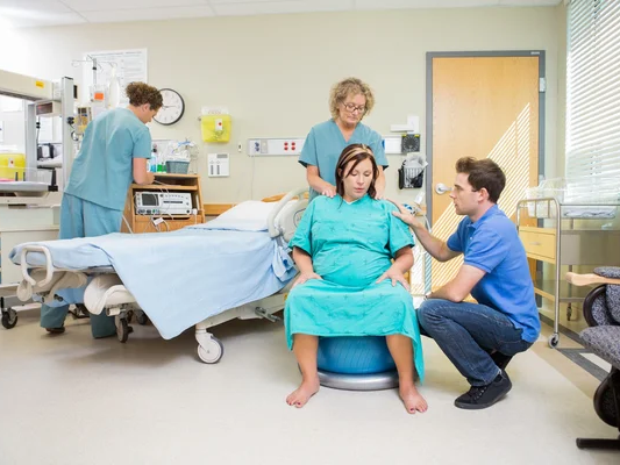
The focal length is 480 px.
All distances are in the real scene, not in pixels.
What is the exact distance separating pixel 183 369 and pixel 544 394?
160 centimetres

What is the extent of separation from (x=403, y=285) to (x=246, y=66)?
9.32ft

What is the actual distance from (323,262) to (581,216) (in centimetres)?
170

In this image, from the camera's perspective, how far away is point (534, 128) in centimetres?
388

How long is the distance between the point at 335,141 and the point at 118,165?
4.04 ft

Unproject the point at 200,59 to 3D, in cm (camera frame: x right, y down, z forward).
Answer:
(-94, -149, 416)

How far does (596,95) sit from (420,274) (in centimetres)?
182

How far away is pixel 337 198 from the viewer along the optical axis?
216cm

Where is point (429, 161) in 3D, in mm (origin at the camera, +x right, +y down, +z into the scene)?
(996, -595, 3981)

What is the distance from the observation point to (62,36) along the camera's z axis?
433 cm

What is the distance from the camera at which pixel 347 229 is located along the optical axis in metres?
2.08

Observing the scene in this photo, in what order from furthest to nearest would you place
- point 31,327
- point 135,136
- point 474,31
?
point 474,31
point 31,327
point 135,136

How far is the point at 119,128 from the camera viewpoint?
8.73ft

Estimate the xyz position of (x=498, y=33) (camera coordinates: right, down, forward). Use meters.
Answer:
(1.53, -1.62, 3.89)

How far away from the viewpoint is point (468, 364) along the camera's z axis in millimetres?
1790

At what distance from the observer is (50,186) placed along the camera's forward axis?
3.51m

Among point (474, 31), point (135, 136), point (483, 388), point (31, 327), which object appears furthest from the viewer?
point (474, 31)

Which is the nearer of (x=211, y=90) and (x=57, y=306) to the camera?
(x=57, y=306)

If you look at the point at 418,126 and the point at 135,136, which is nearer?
the point at 135,136

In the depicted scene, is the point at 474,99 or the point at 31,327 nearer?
the point at 31,327

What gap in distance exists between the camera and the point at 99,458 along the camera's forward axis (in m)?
1.46

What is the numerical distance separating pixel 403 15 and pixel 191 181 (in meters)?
2.22

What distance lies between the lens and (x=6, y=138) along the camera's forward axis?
449cm
